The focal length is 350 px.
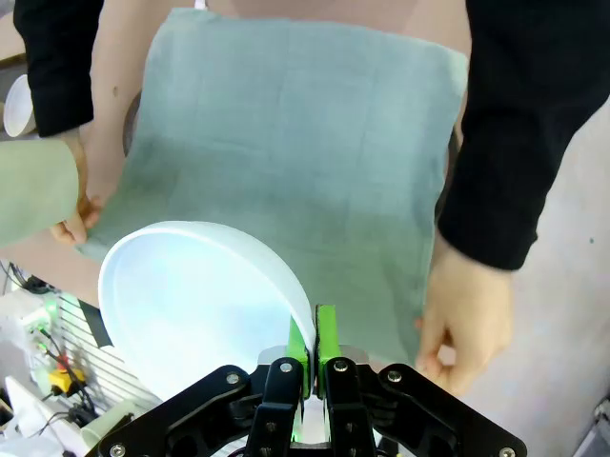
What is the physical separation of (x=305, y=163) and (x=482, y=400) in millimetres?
1483

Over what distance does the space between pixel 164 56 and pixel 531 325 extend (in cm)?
155.4

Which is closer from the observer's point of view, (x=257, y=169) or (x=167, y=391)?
(x=167, y=391)

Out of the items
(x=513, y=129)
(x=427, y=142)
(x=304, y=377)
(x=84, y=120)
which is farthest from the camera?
(x=427, y=142)

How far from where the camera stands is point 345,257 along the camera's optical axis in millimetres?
402

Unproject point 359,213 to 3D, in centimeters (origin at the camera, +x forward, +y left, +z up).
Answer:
(39.5, -5.8, 2.5)

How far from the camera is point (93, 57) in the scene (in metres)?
0.440

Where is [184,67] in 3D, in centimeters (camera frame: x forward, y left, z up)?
(40.2, 16.6, 22.4)

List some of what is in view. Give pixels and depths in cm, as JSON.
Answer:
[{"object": "bowl", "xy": [192, 305], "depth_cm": 15.7}, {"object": "grey-green mat", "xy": [287, 143], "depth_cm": 40.0}]

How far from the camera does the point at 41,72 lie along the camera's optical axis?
0.241 m

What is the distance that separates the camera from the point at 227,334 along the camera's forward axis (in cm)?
16.2

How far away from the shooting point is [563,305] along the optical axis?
47.09 inches

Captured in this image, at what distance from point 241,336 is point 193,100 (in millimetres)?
357

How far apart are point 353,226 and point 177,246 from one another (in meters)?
0.281

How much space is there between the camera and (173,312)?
160 millimetres

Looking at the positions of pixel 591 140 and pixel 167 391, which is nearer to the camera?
pixel 167 391

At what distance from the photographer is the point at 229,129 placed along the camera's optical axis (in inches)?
16.16

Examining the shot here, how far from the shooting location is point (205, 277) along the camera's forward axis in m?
0.147
